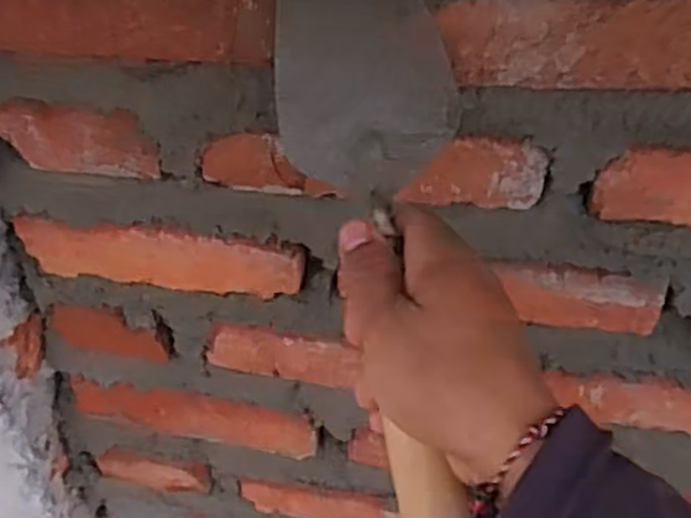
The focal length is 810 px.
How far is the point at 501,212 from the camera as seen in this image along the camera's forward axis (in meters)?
0.474

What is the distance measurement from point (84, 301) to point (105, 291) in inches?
0.80

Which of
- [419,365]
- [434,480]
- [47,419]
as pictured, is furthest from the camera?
[47,419]

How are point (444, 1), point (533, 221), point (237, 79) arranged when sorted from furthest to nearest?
point (533, 221) → point (237, 79) → point (444, 1)

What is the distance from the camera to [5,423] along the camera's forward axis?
1.975ft

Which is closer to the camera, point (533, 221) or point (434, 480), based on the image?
point (434, 480)

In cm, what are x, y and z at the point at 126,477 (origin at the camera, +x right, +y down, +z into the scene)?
(-18.9, 18.8, 68.6)

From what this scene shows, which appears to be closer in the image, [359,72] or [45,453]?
[359,72]

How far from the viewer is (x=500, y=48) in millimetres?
394

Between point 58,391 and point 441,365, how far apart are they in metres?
0.456

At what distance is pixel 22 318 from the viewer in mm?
584

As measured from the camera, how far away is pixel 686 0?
37.0 centimetres

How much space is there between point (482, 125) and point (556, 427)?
189mm

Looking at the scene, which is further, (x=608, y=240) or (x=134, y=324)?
(x=134, y=324)

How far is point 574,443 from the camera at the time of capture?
11.28 inches

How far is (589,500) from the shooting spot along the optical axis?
278 millimetres

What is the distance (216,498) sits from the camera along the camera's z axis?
26.66 inches

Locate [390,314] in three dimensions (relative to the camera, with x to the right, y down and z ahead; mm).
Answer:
(16, 21, 315)

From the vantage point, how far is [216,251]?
50.4 cm

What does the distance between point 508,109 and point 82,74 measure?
23.4 centimetres

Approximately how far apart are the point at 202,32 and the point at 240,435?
326 mm

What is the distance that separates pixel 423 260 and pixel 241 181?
16.7 cm

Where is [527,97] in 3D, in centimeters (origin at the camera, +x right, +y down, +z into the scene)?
(9.2, -8.3, 41.8)
